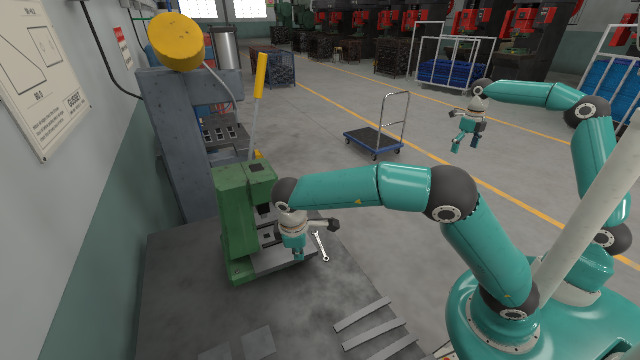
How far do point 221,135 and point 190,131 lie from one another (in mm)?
658

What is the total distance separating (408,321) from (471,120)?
4.267 ft

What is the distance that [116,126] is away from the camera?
1.166 metres

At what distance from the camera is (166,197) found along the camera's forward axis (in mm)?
1869

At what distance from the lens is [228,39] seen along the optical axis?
4.052 feet

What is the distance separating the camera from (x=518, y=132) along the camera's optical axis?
424.2 centimetres

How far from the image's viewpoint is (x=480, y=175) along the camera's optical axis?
3.131 meters

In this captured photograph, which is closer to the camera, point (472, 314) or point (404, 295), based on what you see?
point (472, 314)

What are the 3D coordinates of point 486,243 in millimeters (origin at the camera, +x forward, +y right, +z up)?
(432, 271, -103)

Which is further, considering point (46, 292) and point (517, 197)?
point (517, 197)

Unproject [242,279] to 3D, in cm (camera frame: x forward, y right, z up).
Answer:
(87.3, -25.5, -32.7)

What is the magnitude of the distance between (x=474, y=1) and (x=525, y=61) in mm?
1994

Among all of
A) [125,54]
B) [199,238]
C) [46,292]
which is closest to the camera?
[46,292]

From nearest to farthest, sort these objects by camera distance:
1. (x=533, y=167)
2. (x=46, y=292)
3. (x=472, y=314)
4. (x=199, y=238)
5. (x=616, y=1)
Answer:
(x=46, y=292) → (x=472, y=314) → (x=199, y=238) → (x=533, y=167) → (x=616, y=1)

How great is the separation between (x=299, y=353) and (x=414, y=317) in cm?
123.4

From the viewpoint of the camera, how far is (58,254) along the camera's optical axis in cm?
55.7

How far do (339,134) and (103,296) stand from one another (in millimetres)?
3782

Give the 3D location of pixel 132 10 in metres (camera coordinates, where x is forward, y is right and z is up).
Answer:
(2.600, -1.834, 1.658)

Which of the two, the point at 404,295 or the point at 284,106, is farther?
the point at 284,106

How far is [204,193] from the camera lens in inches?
59.85

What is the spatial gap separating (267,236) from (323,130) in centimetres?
352.9

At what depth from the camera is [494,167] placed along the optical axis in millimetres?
3290

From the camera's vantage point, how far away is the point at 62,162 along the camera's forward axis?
663mm
